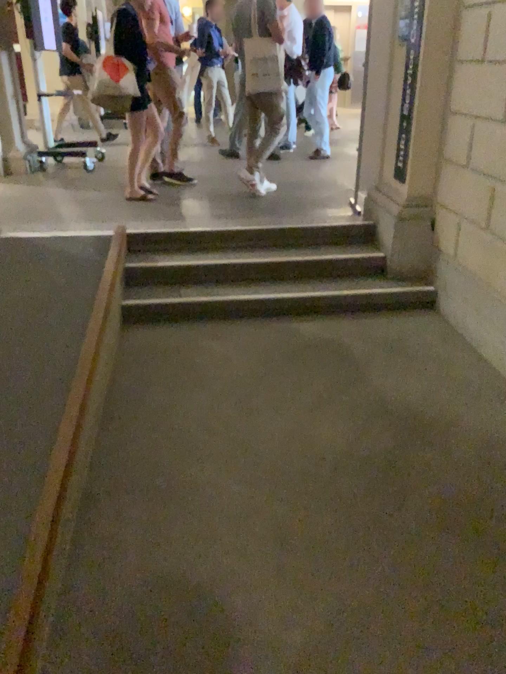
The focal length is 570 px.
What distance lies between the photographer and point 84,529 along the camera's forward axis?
6.57 feet

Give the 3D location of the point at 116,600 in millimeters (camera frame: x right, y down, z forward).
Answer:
(-417, 831, 1736)

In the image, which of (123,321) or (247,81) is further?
(247,81)

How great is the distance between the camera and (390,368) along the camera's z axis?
3035mm

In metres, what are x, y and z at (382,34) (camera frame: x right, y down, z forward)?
(0.89, -2.01, 3.85)

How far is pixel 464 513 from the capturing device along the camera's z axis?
207 centimetres

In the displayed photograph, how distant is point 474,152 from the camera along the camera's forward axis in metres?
3.11

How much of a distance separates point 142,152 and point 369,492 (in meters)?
3.50

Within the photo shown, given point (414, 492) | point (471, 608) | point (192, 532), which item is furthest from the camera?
point (414, 492)

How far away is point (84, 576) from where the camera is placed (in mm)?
1814

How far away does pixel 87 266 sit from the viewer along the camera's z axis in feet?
11.6

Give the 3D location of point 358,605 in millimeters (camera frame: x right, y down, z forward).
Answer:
(324, 841, 1725)

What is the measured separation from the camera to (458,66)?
3256mm

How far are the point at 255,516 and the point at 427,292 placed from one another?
2.28 meters

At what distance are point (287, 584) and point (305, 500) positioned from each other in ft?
1.28

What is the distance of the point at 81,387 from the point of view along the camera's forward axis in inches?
94.2

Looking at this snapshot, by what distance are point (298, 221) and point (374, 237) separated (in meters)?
0.59

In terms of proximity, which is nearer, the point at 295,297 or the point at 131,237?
the point at 295,297

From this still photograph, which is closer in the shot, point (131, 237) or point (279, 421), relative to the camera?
point (279, 421)

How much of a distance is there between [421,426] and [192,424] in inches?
40.8

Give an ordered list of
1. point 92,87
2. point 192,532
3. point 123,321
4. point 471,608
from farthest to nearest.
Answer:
point 92,87
point 123,321
point 192,532
point 471,608

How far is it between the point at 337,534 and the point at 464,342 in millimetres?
1741

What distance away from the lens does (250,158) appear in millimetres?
4930
